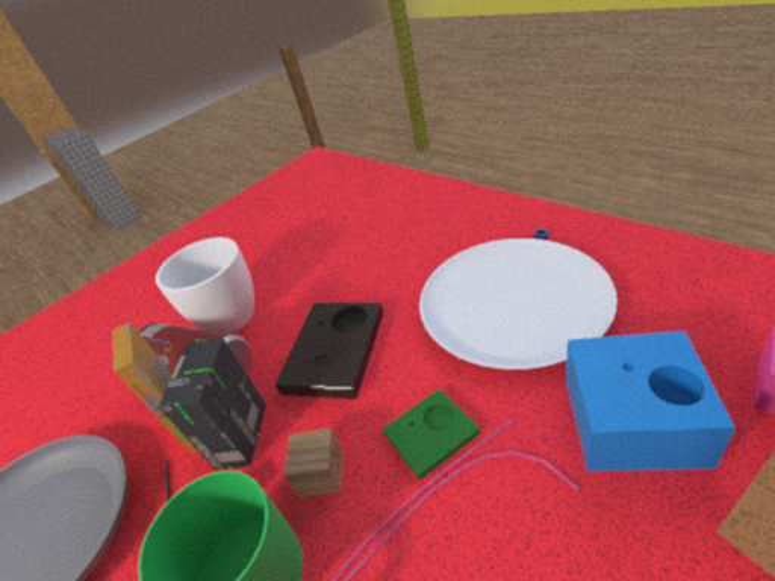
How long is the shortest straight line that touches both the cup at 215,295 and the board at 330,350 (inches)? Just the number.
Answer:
3.1
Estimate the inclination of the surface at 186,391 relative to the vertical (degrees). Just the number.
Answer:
90
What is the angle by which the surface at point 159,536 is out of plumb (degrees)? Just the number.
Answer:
1
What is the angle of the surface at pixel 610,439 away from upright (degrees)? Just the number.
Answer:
1
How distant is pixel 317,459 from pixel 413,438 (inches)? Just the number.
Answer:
3.3
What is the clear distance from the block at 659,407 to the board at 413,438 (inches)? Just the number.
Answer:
3.1
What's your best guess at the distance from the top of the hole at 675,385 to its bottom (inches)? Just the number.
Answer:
1.1
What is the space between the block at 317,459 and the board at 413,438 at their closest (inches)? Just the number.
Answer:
1.5
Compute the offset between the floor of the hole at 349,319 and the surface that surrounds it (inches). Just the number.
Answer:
0.5
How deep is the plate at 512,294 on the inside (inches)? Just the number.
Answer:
0.5
